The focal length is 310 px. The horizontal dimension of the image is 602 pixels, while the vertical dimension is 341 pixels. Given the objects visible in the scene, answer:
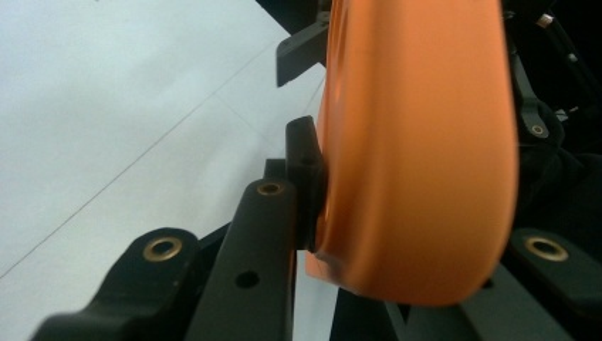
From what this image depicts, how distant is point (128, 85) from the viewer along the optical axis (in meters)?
0.25

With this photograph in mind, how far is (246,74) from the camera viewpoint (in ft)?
1.18

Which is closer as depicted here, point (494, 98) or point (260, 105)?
point (494, 98)

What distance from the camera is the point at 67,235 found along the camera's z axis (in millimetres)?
170

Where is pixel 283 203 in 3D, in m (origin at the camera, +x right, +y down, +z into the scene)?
(-0.004, 0.008, 0.074)

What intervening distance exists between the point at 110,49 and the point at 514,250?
301 millimetres

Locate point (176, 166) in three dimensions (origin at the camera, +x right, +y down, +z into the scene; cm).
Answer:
(-9.6, -0.3, 23.8)

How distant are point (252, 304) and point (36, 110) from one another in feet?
0.73

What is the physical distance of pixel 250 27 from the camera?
42.1cm

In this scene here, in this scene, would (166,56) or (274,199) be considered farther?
(166,56)

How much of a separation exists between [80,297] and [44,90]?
0.14m

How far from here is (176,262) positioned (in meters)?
0.06

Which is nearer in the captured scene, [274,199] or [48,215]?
[274,199]

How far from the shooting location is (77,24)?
0.24m

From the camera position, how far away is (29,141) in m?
0.18

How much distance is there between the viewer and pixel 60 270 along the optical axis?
16.0 centimetres

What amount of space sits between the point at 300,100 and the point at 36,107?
0.28 meters

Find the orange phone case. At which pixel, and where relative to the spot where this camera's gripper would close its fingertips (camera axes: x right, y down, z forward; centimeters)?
(418, 142), offset (1.3, 0.0, -6.1)
